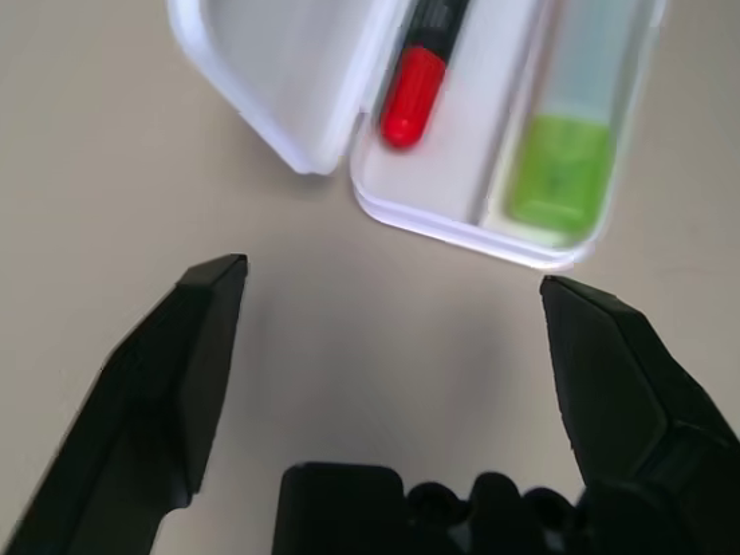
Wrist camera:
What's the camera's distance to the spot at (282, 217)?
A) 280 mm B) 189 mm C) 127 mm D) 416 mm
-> B
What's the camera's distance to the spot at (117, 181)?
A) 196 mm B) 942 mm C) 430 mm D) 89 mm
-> A
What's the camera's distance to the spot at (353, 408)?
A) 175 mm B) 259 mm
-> A
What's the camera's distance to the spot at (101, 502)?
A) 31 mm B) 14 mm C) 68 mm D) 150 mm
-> C
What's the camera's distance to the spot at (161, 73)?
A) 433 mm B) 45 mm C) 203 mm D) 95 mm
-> C
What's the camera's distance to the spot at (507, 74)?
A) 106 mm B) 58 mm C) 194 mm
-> C
